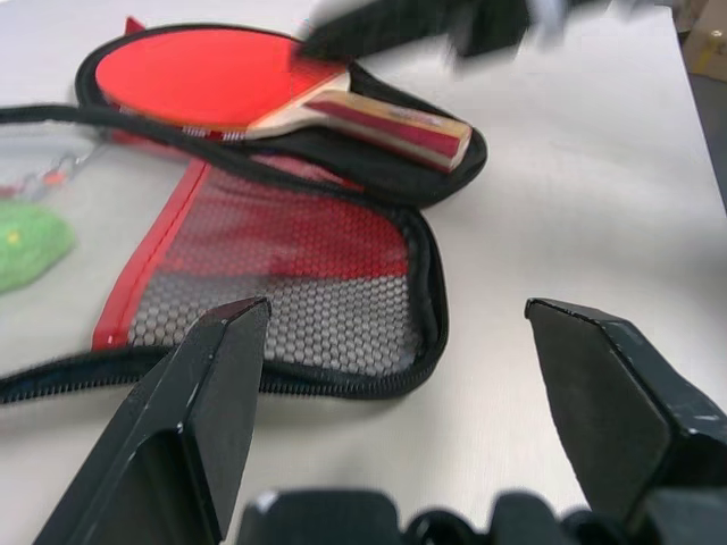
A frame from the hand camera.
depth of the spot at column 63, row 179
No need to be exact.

22 cm

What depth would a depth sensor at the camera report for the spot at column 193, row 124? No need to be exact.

25 cm

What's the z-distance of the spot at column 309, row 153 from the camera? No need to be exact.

23 cm

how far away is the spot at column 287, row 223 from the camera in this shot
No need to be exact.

20 cm

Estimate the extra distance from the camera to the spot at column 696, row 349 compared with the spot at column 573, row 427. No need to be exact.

10 cm

